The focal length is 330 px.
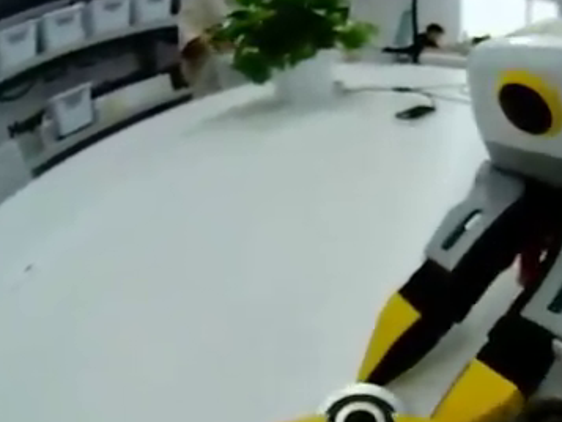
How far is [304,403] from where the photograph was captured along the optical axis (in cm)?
13.9

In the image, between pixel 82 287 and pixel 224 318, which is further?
pixel 82 287

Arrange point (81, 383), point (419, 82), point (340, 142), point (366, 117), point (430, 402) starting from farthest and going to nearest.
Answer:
1. point (419, 82)
2. point (366, 117)
3. point (340, 142)
4. point (81, 383)
5. point (430, 402)

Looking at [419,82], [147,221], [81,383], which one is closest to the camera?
[81,383]

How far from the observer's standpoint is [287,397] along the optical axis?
145mm

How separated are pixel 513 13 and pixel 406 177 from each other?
5.195m

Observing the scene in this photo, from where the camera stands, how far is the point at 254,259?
251mm

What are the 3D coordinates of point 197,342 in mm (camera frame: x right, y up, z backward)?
(-53, -76, -187)

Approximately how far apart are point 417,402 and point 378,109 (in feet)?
2.004

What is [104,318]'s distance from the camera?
0.722 ft

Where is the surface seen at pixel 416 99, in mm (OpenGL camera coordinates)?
(297, 267, -701)

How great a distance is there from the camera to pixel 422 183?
12.60 inches

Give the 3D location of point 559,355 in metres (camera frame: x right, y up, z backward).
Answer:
(0.148, -0.075, -0.122)

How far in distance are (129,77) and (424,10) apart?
4.203 meters

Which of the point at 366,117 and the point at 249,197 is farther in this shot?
the point at 366,117

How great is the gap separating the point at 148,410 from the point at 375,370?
12.3cm

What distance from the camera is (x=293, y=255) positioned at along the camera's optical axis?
246mm

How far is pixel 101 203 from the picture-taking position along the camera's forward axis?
43.4 centimetres

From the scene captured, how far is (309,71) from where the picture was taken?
705 mm

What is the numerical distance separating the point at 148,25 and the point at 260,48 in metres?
1.773

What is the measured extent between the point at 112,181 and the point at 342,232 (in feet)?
1.389

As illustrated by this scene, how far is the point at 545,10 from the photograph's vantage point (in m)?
3.046
